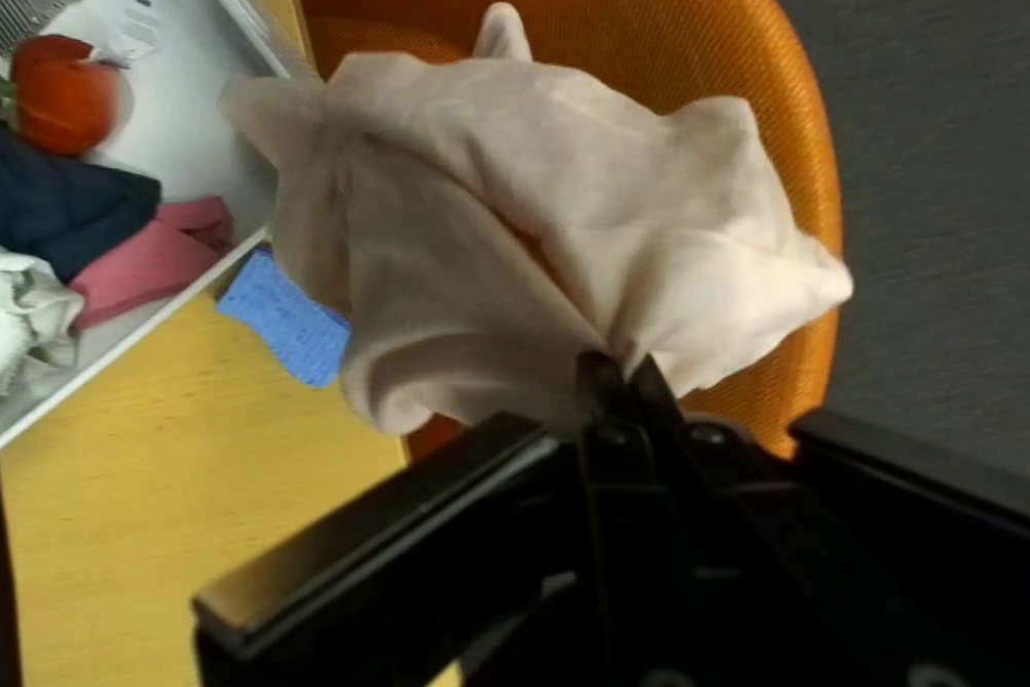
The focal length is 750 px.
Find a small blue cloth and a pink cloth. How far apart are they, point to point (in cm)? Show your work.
Small blue cloth: pixel (288, 315), depth ≈ 58.5 cm
Pink cloth: pixel (154, 260), depth ≈ 54.6 cm
Gap across the image ≈ 9.5 cm
Depth gap = 58.5 − 54.6 = 3.9 cm
Total distance = √(gap across the image² + depth gap²) = √(9.5² + 3.9²) = 10.3 cm
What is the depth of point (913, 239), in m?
1.408
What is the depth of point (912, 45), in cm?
130.9
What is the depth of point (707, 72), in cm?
54.5
